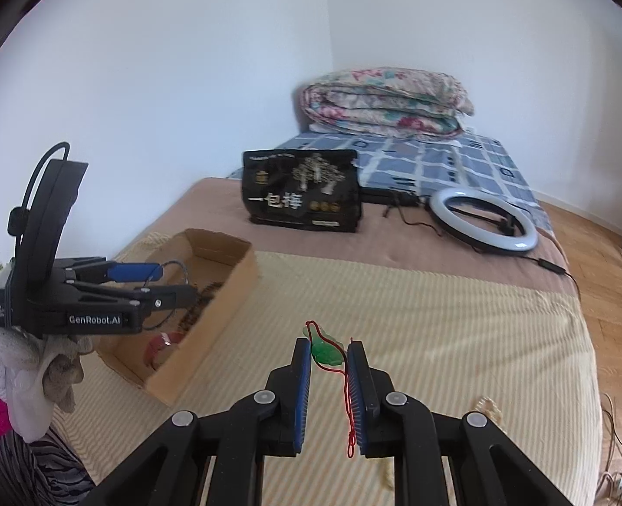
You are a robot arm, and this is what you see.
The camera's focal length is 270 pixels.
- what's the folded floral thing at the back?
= It looks like a folded quilt or blanket.
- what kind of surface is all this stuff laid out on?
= It's on what looks like a bed, with a cream striped cloth at the near end.
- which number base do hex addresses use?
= Base 16
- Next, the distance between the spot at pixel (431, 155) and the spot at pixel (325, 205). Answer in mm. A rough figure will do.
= 633
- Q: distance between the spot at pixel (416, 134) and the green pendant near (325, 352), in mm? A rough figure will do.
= 1137
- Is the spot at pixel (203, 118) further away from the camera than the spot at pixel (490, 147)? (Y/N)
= N
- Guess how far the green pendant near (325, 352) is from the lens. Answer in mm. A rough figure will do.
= 122
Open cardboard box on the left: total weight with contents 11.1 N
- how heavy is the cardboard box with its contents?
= 11.1 N
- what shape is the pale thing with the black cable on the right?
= It's a round ring with an open middle.
